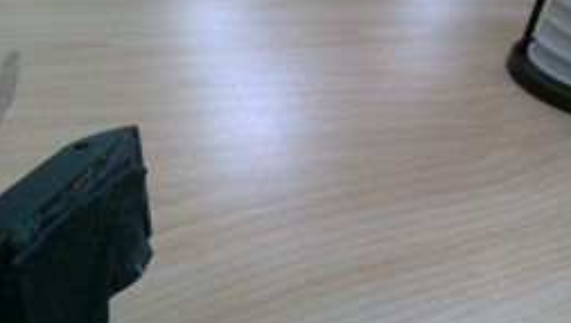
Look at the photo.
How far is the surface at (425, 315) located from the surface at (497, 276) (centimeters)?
My estimate is 4.0 cm.
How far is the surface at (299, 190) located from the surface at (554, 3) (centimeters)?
My estimate is 23.0 cm.
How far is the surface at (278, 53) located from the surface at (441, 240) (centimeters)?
My estimate is 17.5 cm.
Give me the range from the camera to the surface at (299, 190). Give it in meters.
Approximately 0.225 m.
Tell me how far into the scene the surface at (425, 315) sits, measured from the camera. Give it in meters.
It's 0.179 m away.
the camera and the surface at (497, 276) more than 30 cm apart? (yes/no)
No
